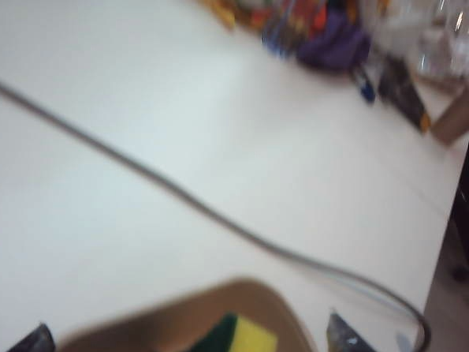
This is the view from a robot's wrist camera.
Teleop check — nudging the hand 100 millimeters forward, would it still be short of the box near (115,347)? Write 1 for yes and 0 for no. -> 0
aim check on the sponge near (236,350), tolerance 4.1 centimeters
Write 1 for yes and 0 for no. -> 0
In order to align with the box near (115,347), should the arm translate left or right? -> left
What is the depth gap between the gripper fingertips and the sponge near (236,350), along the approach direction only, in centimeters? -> 5.0 centimeters
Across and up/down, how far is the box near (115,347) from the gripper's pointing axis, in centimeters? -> left: 5.8 centimeters / down: 11.3 centimeters
